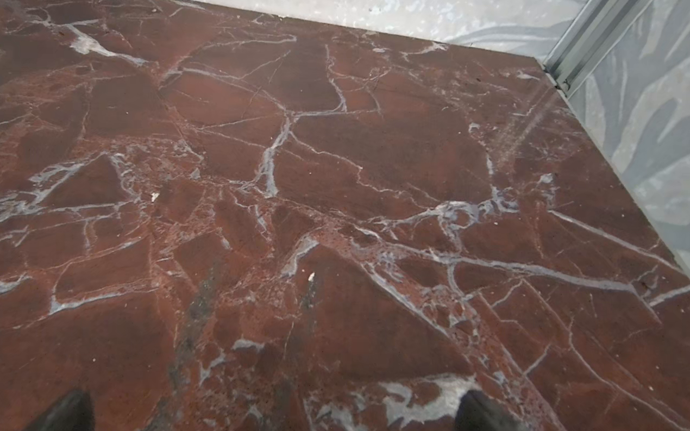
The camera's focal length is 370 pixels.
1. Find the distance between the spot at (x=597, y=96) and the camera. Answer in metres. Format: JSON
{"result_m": 0.456}
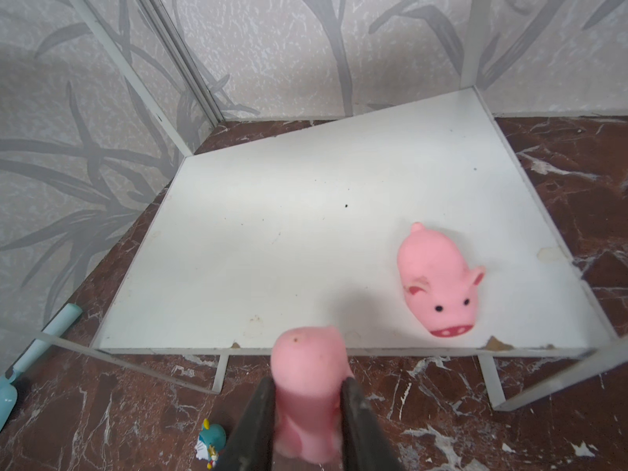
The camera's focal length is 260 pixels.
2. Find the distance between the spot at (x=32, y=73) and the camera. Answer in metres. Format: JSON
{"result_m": 0.432}
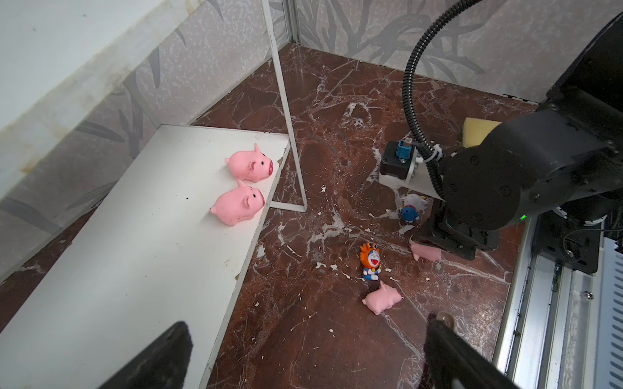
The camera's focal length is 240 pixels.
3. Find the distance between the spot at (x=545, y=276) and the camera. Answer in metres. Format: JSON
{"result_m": 0.341}
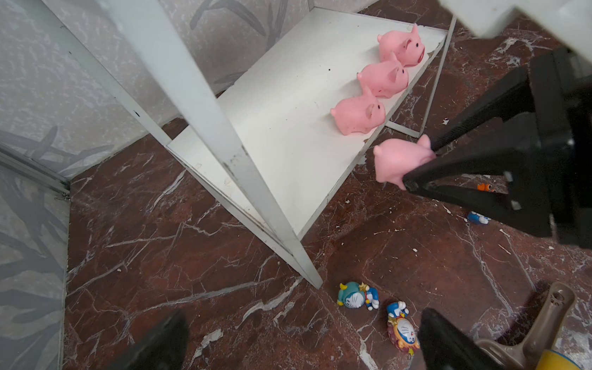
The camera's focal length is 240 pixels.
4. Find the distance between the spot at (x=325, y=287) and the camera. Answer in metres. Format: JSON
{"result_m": 0.323}
